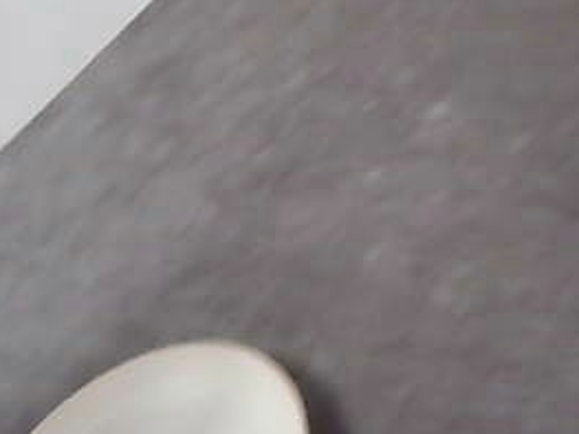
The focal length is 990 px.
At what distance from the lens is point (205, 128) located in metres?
0.814

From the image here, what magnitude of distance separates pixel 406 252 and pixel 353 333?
66 mm

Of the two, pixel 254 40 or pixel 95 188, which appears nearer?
pixel 95 188

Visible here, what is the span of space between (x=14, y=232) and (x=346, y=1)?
0.342 m

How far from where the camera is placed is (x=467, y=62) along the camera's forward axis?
0.730 meters

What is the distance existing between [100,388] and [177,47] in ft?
1.362

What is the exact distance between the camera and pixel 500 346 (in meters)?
0.525

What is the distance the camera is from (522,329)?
527 millimetres

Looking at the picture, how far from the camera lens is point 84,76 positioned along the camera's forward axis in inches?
38.50

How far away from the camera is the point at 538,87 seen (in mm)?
674

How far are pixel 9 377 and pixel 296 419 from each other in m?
0.251

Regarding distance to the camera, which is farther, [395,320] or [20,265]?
[20,265]

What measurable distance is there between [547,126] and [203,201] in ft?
0.843

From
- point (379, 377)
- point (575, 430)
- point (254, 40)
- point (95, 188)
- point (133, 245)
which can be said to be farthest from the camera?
point (254, 40)

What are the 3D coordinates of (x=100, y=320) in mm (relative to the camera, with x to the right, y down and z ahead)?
(-129, 71, 690)

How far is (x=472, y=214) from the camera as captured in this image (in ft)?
2.000

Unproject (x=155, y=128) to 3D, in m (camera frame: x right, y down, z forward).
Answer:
(-0.112, -0.074, 0.847)

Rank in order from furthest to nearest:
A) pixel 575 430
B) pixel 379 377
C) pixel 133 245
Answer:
1. pixel 133 245
2. pixel 379 377
3. pixel 575 430

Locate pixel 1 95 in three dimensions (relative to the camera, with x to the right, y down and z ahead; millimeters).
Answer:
(-435, -183, 1555)

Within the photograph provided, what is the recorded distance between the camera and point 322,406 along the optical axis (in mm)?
549

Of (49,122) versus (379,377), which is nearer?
(379,377)

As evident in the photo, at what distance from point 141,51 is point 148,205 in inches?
9.87

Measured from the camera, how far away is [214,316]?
642 millimetres
